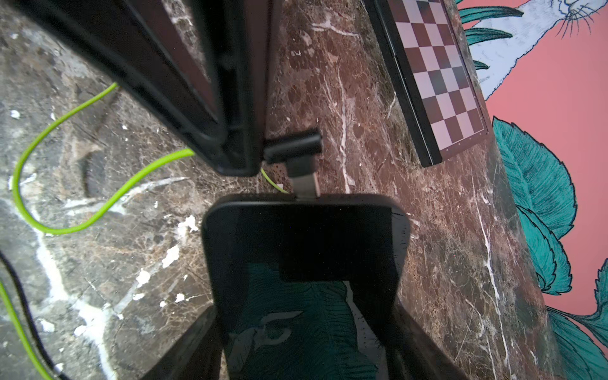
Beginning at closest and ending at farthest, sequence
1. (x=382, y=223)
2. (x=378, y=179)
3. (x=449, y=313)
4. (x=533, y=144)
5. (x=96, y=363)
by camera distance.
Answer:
(x=382, y=223) → (x=96, y=363) → (x=378, y=179) → (x=449, y=313) → (x=533, y=144)

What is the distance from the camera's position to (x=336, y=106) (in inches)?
9.54

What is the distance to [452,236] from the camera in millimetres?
302

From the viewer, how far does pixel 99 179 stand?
14.2 cm

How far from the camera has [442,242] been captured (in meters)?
0.291

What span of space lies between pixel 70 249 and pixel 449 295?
38.3cm

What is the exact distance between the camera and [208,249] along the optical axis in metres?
0.070

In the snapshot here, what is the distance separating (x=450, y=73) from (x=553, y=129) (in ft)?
0.790

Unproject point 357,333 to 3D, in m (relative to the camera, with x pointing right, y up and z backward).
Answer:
(0.022, -0.050, -0.083)

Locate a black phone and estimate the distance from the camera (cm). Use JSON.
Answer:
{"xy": [302, 247], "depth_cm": 7.0}

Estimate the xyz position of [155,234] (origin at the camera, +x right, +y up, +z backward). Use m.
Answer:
(-0.104, -0.026, -0.152)

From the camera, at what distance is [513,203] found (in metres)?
0.399

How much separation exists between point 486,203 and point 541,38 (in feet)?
0.910

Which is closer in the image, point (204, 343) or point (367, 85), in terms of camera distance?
point (204, 343)

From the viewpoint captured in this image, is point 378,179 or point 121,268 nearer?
point 121,268

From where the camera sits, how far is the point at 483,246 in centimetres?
33.3

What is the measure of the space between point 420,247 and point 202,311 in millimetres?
251

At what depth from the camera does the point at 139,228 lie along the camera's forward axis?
148 millimetres
